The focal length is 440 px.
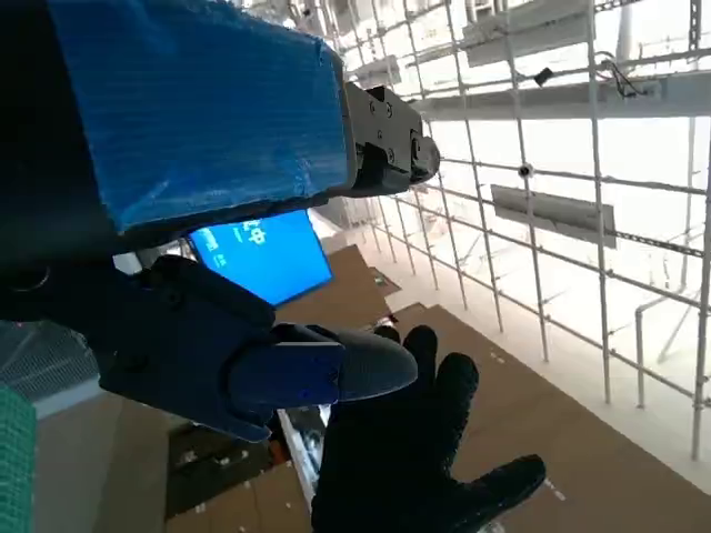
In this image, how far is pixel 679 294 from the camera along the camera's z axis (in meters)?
2.415

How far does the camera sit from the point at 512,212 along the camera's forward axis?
11.067 feet

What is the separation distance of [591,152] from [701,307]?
1047 mm

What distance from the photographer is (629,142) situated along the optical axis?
7.845 ft

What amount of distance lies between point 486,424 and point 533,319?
4.343ft

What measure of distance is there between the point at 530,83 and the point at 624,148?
704 mm

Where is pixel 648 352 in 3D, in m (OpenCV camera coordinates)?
(1.818, 0.515, 2.667)

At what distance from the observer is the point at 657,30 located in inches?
79.92

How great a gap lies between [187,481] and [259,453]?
435 millimetres

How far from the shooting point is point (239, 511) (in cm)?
233.5

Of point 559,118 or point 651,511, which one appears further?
point 559,118

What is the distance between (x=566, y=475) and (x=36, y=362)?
2.243 metres

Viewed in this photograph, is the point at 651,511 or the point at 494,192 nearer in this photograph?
the point at 651,511

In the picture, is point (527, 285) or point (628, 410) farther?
point (527, 285)

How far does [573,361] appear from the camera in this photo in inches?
122.07

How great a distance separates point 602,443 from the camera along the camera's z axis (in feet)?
7.301

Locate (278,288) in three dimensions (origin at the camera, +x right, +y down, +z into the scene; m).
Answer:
(-0.229, 0.057, 1.317)

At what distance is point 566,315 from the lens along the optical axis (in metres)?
3.239

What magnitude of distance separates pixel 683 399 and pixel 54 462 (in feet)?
10.421

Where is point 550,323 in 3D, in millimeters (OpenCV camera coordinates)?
(1513, 420, 3346)

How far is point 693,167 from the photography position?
7.101 feet
